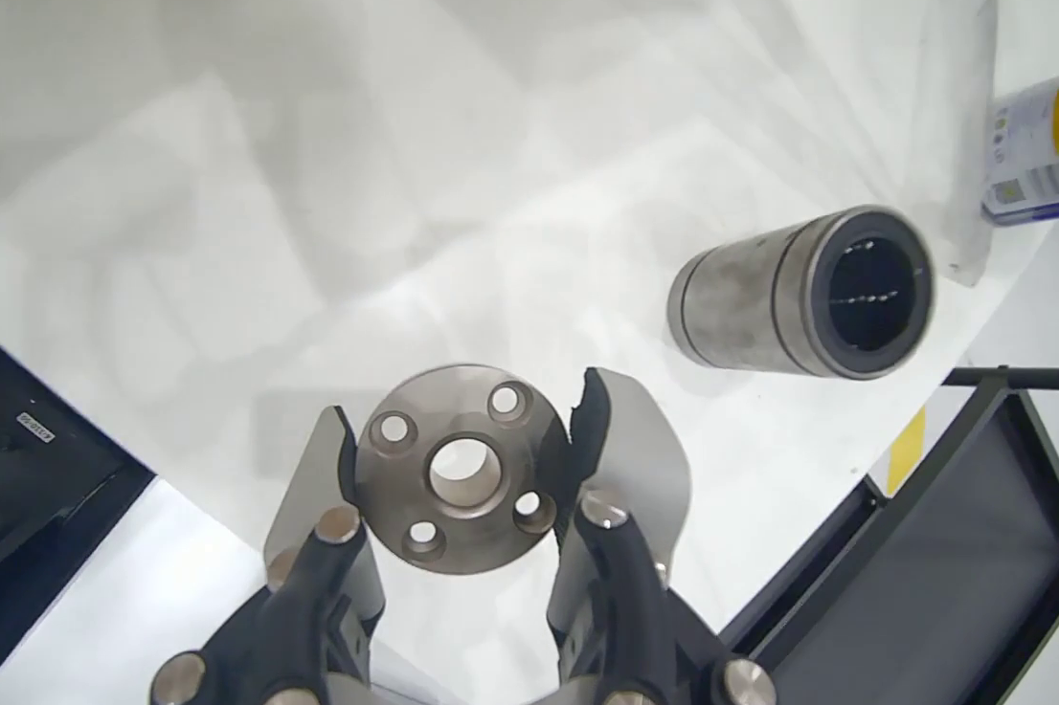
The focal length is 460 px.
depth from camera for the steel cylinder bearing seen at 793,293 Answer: 13.2 centimeters.
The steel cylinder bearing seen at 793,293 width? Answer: Around 4.8 centimeters, I'd say.
